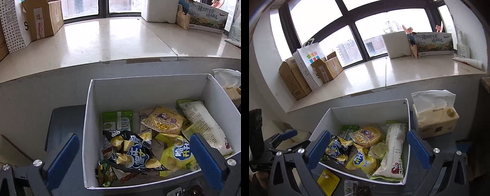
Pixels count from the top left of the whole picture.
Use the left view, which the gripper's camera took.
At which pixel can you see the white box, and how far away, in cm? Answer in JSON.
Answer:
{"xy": [92, 136], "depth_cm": 22.2}

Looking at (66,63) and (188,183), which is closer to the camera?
(188,183)

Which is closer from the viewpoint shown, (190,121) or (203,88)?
(190,121)

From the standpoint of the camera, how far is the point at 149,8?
1.745 feet

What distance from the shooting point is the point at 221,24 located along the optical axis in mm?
522

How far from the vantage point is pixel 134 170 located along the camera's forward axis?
0.621 feet

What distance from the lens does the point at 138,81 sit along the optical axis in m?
0.279

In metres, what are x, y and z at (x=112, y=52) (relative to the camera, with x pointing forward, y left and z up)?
(0.340, 0.022, 0.121)

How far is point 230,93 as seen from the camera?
0.280 m

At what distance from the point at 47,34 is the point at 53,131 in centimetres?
43.8

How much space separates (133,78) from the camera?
0.274 metres

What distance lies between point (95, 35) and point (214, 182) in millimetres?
504

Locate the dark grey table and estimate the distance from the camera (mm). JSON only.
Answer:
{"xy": [59, 125], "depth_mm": 338}

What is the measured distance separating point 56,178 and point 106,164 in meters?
0.146

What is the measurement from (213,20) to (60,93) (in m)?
0.796

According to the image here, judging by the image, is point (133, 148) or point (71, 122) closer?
point (133, 148)

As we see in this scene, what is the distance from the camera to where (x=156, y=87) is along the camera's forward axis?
0.964ft

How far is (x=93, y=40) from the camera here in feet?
1.341

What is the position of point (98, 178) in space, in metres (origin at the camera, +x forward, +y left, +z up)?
(0.189, 0.040, -0.132)
